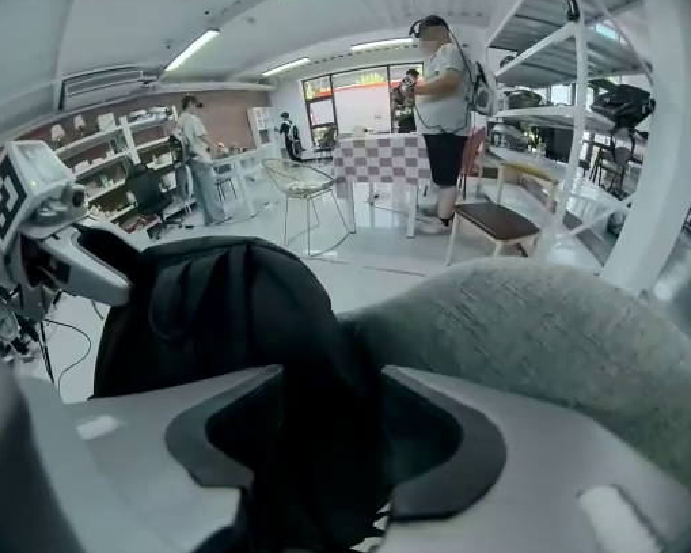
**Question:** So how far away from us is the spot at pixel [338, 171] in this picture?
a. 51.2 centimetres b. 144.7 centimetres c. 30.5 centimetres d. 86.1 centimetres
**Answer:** b.

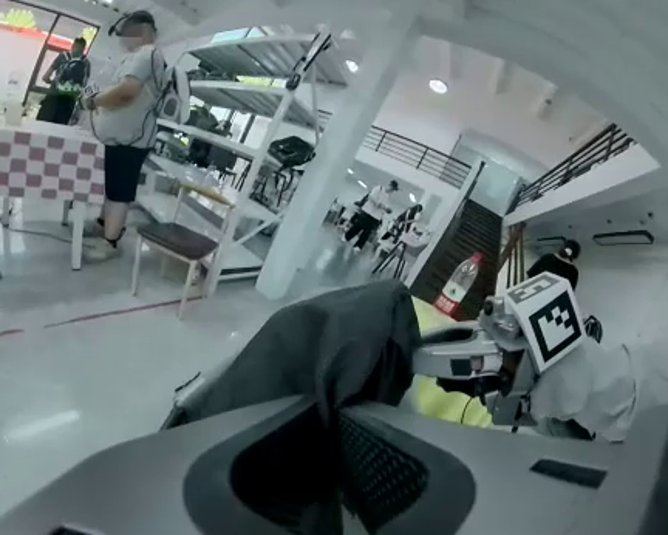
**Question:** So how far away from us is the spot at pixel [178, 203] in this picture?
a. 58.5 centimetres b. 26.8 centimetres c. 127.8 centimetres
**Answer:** c.

